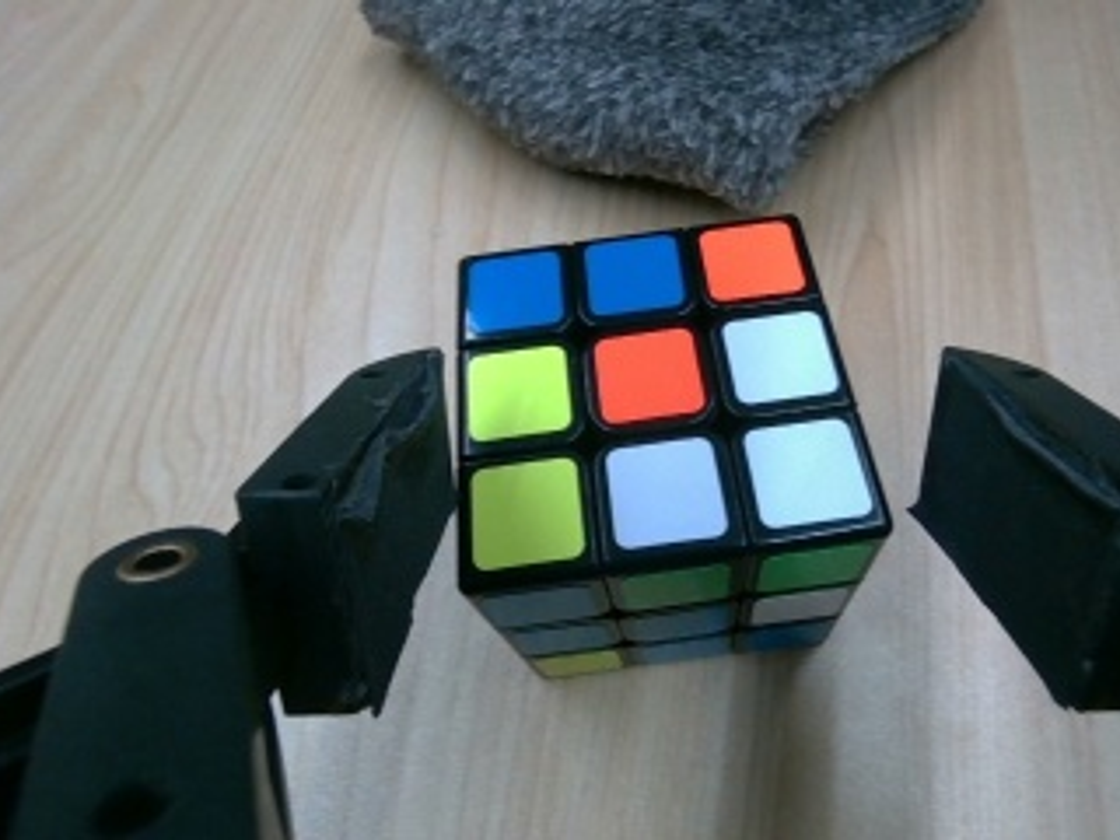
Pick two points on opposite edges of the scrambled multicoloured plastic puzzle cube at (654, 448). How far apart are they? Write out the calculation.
Actual size ~ 5.0 cm
Edge pixels: (460, 472), (859, 423)
Size in pixels = sqrt((859 - 460)**2 + (472 - 423)**2) = 402 px
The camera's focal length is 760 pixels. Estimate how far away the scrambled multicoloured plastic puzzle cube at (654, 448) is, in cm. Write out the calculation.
Distance from the camera = focal length * actual size / size in pixels = 760 * 5.0 / 402 = 9.5 cm
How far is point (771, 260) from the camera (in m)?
0.11
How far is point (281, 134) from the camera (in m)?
0.23
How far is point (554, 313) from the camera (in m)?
0.10
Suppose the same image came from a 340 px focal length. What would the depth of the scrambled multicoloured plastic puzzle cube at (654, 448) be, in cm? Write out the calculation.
Distance from the camera = focal length * actual size / size in pixels = 340 * 5.0 / 402 = 4.2 cm
